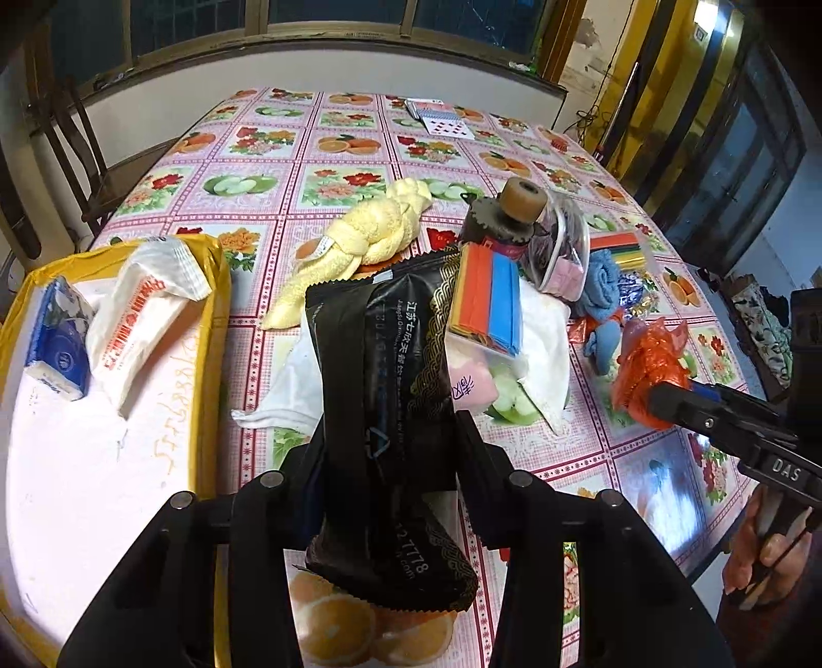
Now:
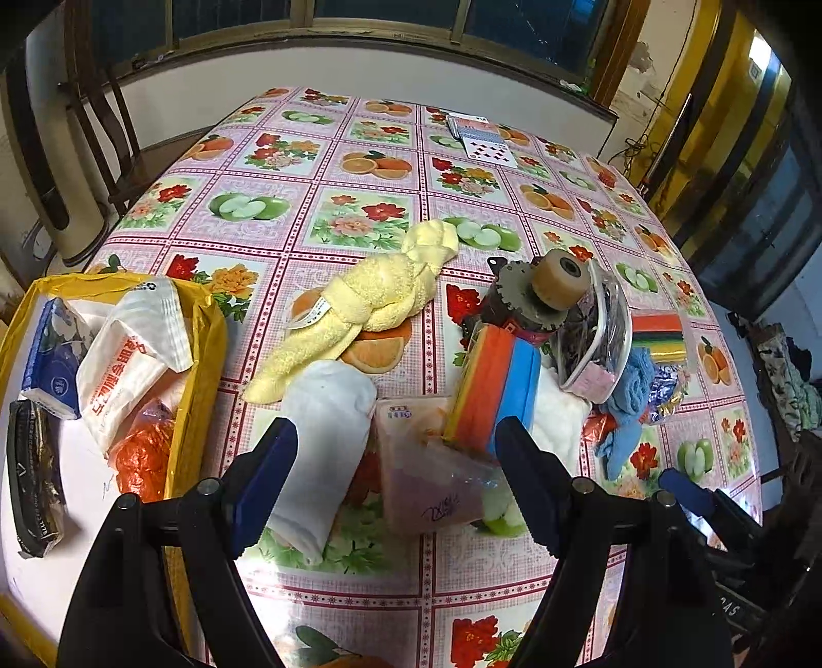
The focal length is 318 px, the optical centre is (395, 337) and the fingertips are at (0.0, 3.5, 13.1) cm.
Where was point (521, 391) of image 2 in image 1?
[506, 292]
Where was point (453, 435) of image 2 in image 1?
[457, 322]
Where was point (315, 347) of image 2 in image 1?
[325, 273]
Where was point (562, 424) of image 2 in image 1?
[547, 322]
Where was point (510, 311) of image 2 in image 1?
[485, 229]
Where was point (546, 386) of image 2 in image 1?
[527, 292]
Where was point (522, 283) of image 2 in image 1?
[492, 210]
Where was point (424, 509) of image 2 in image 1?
[445, 389]
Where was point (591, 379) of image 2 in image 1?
[562, 273]
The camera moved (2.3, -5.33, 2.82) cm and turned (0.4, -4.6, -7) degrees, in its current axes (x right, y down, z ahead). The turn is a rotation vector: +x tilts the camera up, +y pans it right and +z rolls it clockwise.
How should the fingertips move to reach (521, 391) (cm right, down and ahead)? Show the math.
Same point in image 1: (506, 292)
Lens distortion: too large to triangulate
Depth ≈ 17.7 cm
Right of the camera ≈ 7.5 cm
Down from the camera ≈ 3.2 cm
From the fingertips = (right, down, depth) − fingertips = (7.5, 3.2, 17.7) − (0.0, 3.5, 13.1) = (7.5, -0.3, 4.6) cm
Between the fingers? no
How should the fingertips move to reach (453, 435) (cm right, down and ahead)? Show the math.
Same point in image 1: (457, 322)
Lens distortion: small
Corrected for the turn = (457, 322) rotated by (-0.4, 4.6, 7) degrees = (485, 333)
Shift in y = 333 − 435 = -102 px
Pixels from centre = 333 − 337 = -4 px
Depth = (focal length × move down − pixels from centre × move ahead) ÷ shift = (318 × (-5.33) − (-4) × 2.82) ÷ (-102) = (-1694.94 − (-11.28)) ÷ (-102) = -1683.66 ÷ (-102) = 16.5 cm
Right of the camera ≈ 3.2 cm
Down from the camera ≈ 5.3 cm
From the fingertips = (right, down, depth) − fingertips = (3.2, 5.3, 16.5) − (0.0, 3.5, 13.1) = (3.2, 1.8, 3.4) cm
Between the fingers? no
